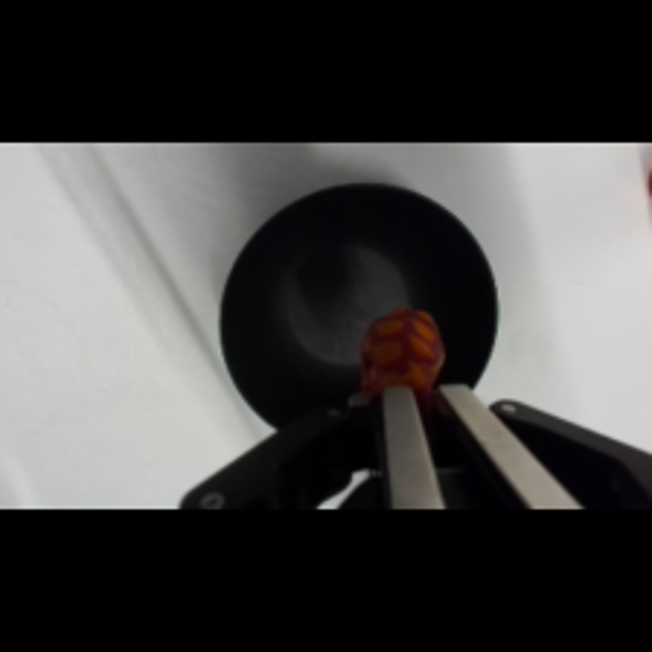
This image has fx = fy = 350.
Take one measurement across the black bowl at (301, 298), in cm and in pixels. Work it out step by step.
Actual size ≈ 16.8 cm
Edges: (222, 325), (489, 268)
Size in pixels = √((489 - 222)² + (325 - 268)²) = 273 px
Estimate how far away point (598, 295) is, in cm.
29.0
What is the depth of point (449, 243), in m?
0.222
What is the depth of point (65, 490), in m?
0.307
